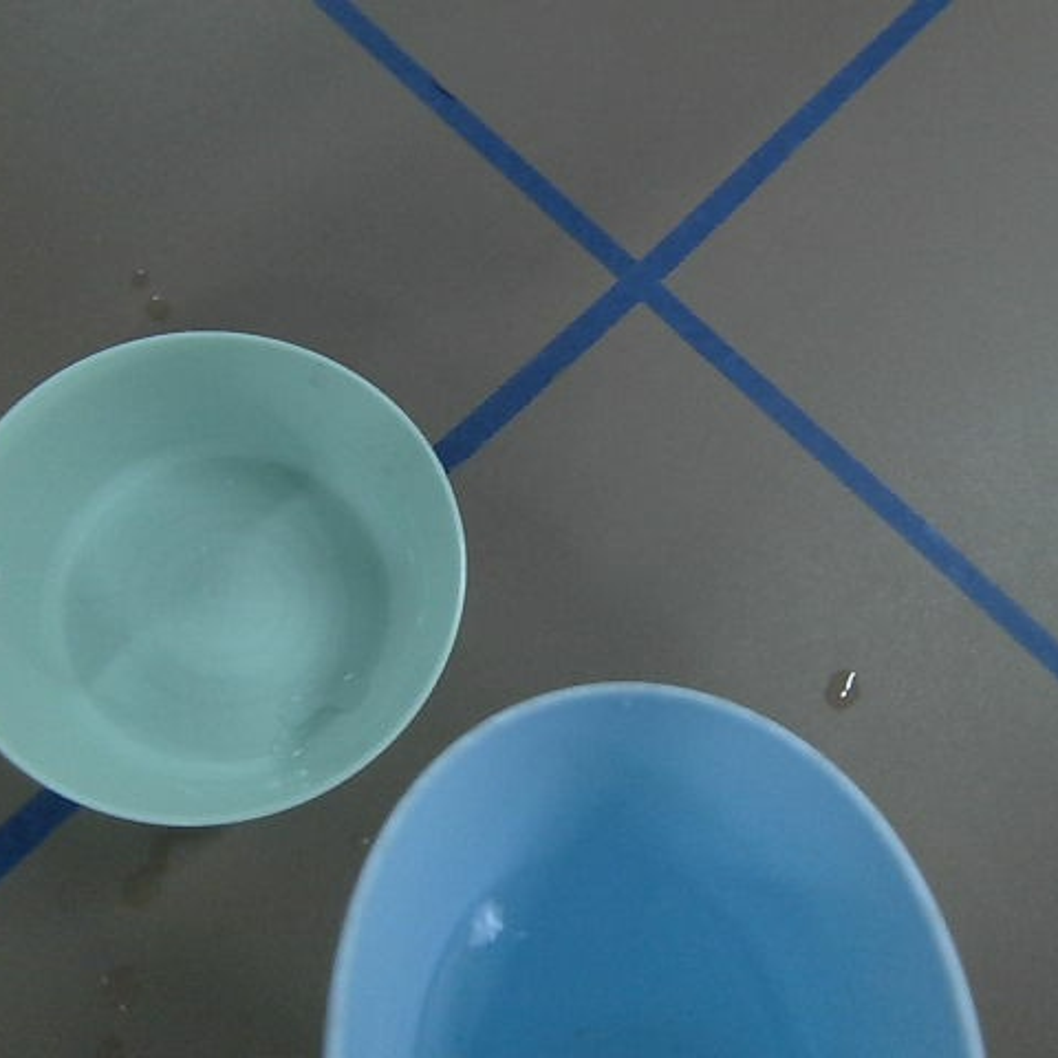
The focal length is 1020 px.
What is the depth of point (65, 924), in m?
0.245
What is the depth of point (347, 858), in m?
0.259
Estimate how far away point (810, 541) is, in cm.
31.6
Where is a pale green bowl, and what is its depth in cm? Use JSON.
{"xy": [197, 567], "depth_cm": 27.5}
